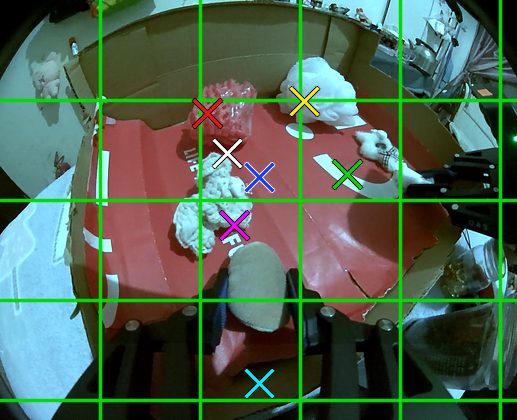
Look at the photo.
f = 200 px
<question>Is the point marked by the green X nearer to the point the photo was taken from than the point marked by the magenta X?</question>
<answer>No.</answer>
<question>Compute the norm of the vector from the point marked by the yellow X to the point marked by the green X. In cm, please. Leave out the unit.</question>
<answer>8.9</answer>
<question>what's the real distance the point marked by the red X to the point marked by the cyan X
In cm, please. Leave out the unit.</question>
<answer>18.9</answer>
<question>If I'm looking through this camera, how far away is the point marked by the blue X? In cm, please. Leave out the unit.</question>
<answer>16.7</answer>
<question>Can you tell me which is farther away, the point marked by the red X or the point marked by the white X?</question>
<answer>point marked by the white X</answer>
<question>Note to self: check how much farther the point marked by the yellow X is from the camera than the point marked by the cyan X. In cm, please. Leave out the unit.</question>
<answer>9.0</answer>
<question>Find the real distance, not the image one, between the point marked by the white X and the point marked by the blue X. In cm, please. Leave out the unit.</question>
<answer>4.1</answer>
